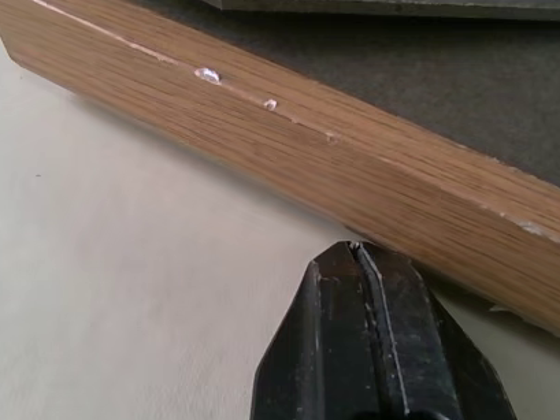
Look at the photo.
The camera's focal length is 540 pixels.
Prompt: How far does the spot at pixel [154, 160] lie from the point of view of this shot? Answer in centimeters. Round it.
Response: approx. 12 centimetres

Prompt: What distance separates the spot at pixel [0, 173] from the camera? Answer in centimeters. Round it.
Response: approx. 12 centimetres

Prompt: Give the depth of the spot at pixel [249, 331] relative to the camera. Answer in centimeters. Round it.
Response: approx. 10 centimetres

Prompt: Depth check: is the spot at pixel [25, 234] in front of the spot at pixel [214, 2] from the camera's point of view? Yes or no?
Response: no

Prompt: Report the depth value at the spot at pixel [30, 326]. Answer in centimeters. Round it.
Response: approx. 10 centimetres

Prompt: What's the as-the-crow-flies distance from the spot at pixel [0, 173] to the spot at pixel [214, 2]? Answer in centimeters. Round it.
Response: approx. 6 centimetres

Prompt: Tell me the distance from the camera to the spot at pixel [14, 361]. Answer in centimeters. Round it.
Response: approx. 10 centimetres

